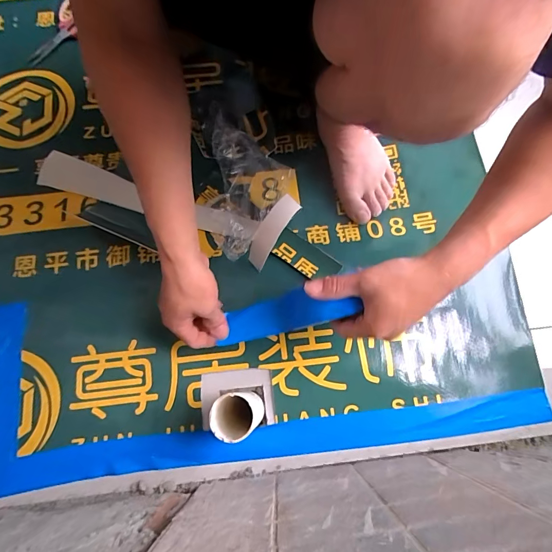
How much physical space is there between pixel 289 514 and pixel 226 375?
205mm

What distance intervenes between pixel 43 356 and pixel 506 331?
65.6 cm

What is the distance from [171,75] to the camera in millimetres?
373

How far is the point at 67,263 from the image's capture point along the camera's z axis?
1.806 feet

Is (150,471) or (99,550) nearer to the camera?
(99,550)

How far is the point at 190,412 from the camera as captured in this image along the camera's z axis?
49.0 centimetres

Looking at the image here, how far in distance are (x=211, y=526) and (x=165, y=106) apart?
16.01 inches

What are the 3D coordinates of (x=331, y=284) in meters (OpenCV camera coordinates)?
(0.057, 0.009, 0.371)

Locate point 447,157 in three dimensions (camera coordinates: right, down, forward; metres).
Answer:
(0.271, -0.187, 0.570)

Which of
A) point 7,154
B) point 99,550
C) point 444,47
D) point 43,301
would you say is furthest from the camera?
point 7,154

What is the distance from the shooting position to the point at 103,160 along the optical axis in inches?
23.63

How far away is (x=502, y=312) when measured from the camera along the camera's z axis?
1.696 feet

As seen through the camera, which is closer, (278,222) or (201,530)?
(201,530)

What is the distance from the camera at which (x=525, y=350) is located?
51.0 centimetres

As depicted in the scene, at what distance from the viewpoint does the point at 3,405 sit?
1.631ft

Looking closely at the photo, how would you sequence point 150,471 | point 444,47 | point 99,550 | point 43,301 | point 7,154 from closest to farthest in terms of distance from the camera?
point 444,47, point 99,550, point 150,471, point 43,301, point 7,154

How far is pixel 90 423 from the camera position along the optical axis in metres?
0.488

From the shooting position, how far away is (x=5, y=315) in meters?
0.531

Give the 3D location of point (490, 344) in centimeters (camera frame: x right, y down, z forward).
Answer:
(30.1, 9.6, 50.7)

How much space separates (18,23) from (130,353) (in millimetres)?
670

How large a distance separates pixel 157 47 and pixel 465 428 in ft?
1.926

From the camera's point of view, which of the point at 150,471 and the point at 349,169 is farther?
the point at 349,169

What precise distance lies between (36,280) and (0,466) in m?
0.254
